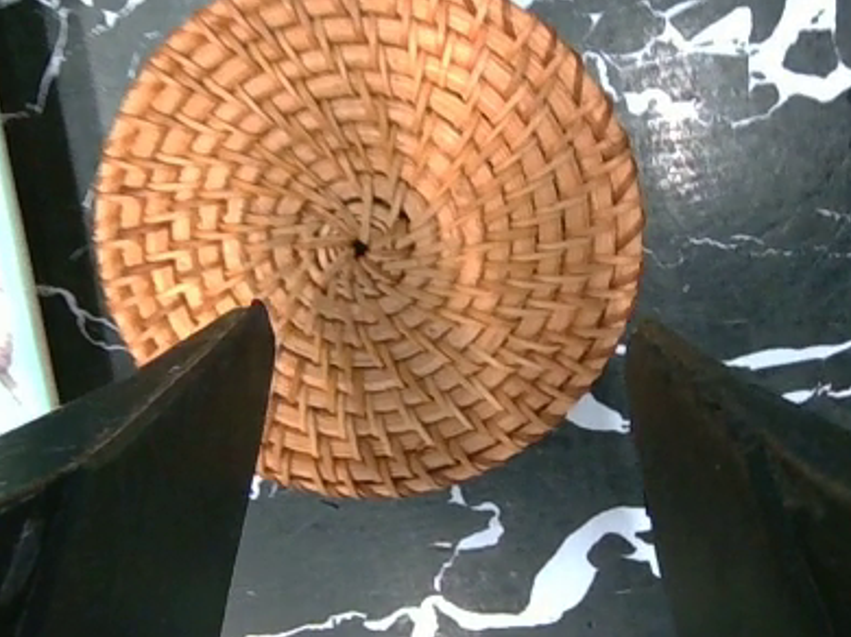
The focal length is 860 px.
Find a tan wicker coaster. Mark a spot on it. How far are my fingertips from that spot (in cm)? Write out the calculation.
Where the fingertips would meet: at (442, 332), depth ≈ 14.9 cm
Tan wicker coaster: at (365, 147), depth ≈ 16.6 cm
Forward = object depth − fingertip depth = 16.6 − 14.9 = 1.7 cm
Right of the fingertips ≈ -1.5 cm
Down from the fingertips ≈ -3.4 cm
Distance = √(forward² + right² + down²) = √(1.7² + (-1.5)² + (-3.4)²) = 4.1 cm
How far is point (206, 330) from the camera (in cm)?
13.2
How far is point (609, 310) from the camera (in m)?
0.170
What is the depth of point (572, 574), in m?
0.186
